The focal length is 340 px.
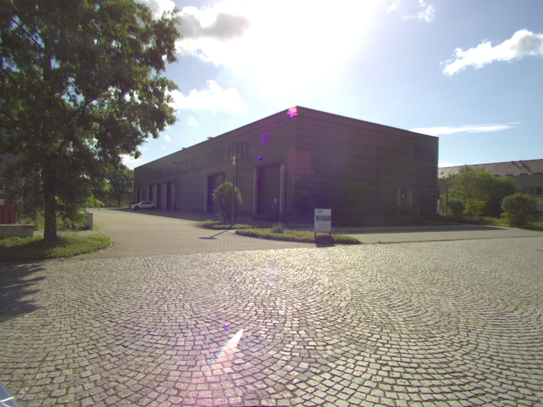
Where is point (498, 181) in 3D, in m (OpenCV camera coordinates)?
(30.65, -2.94, 48.19)

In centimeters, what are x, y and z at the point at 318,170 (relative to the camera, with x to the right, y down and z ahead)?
(440, -306, 3272)

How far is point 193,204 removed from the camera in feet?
169

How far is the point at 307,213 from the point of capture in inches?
999

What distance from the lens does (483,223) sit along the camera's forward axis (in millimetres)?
34786

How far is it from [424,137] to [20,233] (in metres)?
42.5

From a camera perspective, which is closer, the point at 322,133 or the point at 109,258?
the point at 109,258

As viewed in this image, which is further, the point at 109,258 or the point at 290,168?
the point at 290,168

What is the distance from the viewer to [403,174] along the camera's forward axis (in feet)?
132

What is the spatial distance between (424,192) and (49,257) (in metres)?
42.0

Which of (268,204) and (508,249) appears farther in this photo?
(268,204)

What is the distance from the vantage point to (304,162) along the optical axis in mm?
31796

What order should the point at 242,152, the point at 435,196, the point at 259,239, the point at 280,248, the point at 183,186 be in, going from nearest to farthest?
the point at 280,248
the point at 259,239
the point at 242,152
the point at 435,196
the point at 183,186

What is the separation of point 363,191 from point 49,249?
24.1 metres

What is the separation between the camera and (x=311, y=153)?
32343mm

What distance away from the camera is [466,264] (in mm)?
10227

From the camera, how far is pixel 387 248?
13.4 m

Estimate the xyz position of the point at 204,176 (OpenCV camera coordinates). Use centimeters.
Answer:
(-957, -372, 4797)

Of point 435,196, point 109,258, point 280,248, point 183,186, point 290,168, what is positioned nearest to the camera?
point 109,258

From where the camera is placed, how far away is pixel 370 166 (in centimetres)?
3699

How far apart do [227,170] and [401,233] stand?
2537 centimetres

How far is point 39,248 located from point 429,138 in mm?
43929

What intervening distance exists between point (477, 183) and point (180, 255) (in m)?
52.7
